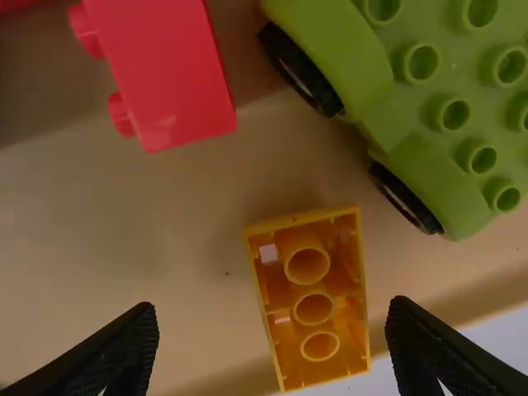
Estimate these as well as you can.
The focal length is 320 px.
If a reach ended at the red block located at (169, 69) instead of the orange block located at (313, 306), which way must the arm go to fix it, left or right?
right
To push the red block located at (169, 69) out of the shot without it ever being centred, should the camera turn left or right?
right
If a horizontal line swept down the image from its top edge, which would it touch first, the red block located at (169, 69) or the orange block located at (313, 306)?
the red block
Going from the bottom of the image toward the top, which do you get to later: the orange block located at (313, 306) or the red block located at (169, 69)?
the red block
